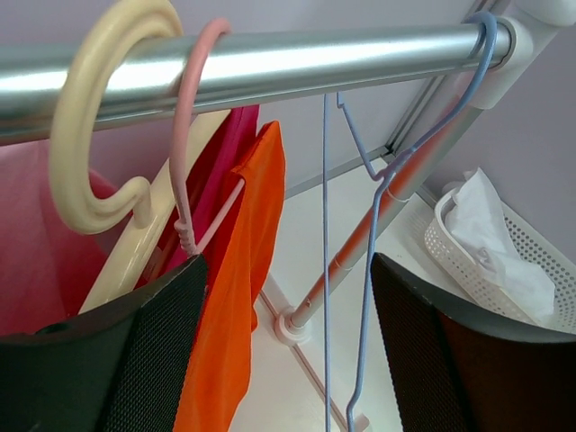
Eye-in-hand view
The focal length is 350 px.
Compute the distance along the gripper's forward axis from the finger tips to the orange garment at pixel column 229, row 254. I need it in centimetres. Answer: 4.7 cm
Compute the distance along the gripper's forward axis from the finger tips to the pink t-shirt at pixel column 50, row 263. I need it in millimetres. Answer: 69 mm
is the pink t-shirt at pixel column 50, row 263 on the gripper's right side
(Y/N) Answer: N
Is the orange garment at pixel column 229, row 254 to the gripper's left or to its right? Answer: Left
